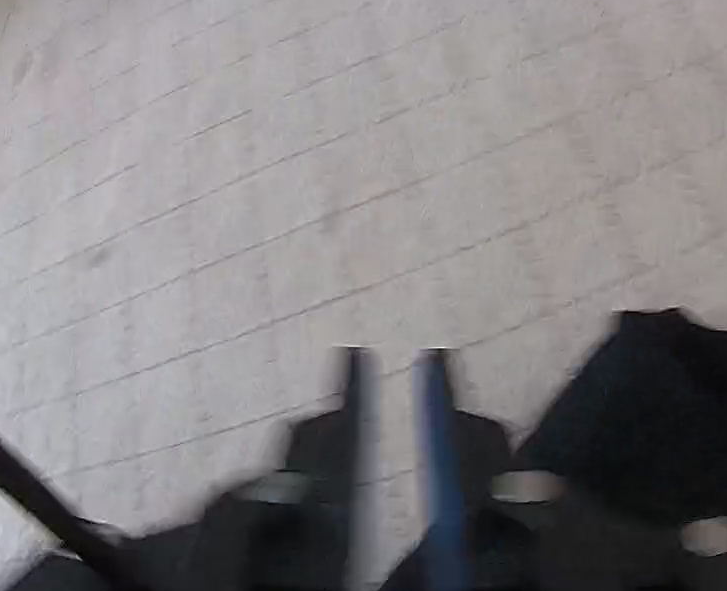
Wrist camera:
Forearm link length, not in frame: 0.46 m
[request] Distance of point column 573, row 425 from the lens? No need to be exact. Tell me briefly.
[reply] 184 mm, roughly.
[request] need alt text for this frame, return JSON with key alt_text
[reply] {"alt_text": "Wrist-camera view of a dark two-finger gripper over a pale surface marked with thin slanted lines"}
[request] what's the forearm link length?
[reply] The forearm link is 0.46 m long.
[request] Point column 296, row 102 and the spot at column 677, row 416: which of them is farther from the lens? Answer in a sentence.
[reply] I'd go with point column 296, row 102.
[request] Which is the more distant of point column 708, row 109 and point column 684, row 430? Tell me briefly.
[reply] Looks like point column 708, row 109.
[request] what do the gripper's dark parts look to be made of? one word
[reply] Plastic
[request] closest to cam between point column 580, row 30 and point column 303, row 586? Tell me briefly.
[reply] Should be point column 303, row 586.
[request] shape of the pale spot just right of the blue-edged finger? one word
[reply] Oval
